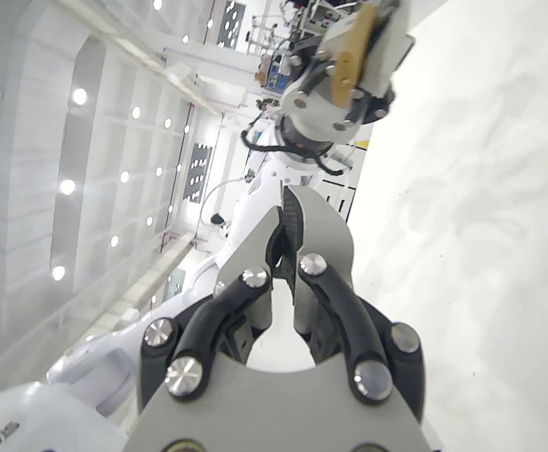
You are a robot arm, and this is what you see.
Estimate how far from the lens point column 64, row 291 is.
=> That's 4106 mm.
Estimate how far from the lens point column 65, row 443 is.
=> That's 272 mm.
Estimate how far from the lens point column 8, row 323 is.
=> That's 3180 mm.
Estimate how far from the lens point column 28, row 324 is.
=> That's 3499 mm.
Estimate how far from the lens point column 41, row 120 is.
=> That's 2769 mm.
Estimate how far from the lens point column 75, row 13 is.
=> That's 2574 mm.
